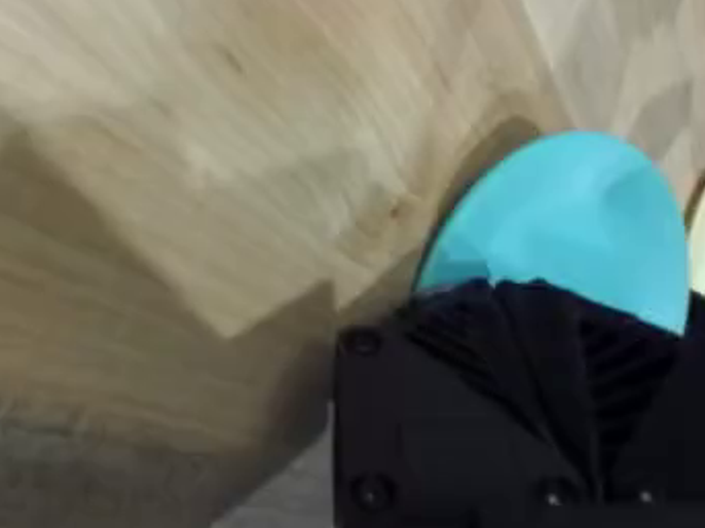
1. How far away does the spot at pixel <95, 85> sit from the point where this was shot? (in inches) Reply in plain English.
The spot at pixel <95, 85> lies at roughly 4.1 in from the camera.
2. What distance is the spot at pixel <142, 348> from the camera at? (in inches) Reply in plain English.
The spot at pixel <142, 348> appears at a camera distance of 4.8 in.
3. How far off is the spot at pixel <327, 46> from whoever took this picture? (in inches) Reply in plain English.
The depth of the spot at pixel <327, 46> is 5.7 in.
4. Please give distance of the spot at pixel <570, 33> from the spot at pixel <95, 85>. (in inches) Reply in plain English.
The spot at pixel <570, 33> and the spot at pixel <95, 85> sit about 7.4 in from each other.
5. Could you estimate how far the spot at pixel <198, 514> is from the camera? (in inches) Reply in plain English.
The spot at pixel <198, 514> has a depth from the camera of 5.8 in.
